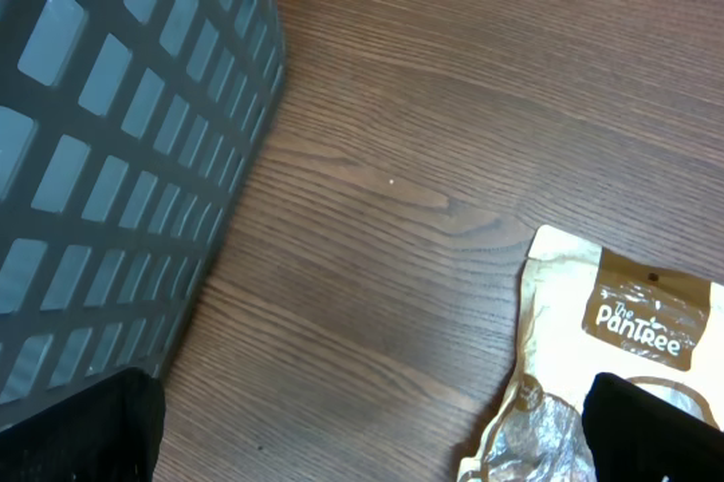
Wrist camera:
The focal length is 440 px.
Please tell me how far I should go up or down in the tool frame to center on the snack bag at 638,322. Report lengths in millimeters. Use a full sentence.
For the arm to point straight at the snack bag at 638,322, its up/down shift in the gripper's frame is 94 mm down.
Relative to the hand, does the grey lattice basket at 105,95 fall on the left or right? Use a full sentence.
The lateral correction needed for the grey lattice basket at 105,95 is to the left.
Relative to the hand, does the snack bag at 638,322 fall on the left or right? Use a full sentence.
The lateral correction needed for the snack bag at 638,322 is to the right.
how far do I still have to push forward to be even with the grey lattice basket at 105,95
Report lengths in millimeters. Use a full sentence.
The fingertips would draw level with the grey lattice basket at 105,95 after a forward move of 88 mm.
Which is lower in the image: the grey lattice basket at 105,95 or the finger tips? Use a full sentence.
In the image, the finger tips appear lower than the grey lattice basket at 105,95.
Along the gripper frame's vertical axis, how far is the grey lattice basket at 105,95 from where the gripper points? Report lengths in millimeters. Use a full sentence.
For the arm to point straight at the grey lattice basket at 105,95, its up/down shift in the gripper's own frame is 51 mm up.
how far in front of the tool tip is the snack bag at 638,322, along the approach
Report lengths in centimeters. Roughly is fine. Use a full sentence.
Counting only the direction the gripper points, the snack bag at 638,322 is ahead of the jaw tips by 15 cm.
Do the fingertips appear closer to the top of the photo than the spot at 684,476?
Yes.
